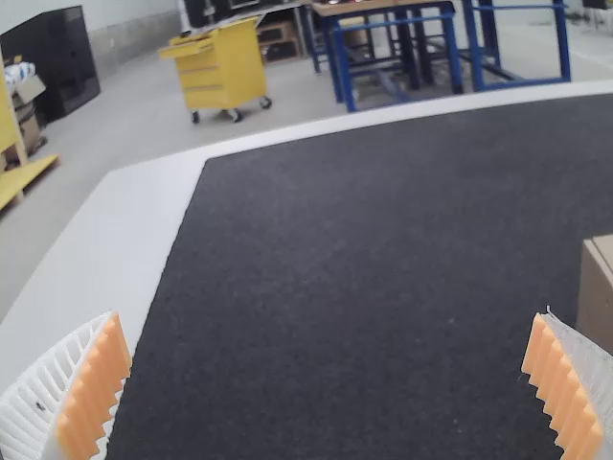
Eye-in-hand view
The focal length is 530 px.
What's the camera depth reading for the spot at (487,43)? 4.0m.
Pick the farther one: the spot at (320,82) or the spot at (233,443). The spot at (320,82).
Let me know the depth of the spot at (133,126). 4.9m.
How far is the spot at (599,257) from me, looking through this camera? 0.3m.
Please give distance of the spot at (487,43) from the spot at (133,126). 3.5m.
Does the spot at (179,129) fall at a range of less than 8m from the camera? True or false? True.
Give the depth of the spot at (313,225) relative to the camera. 0.6m.
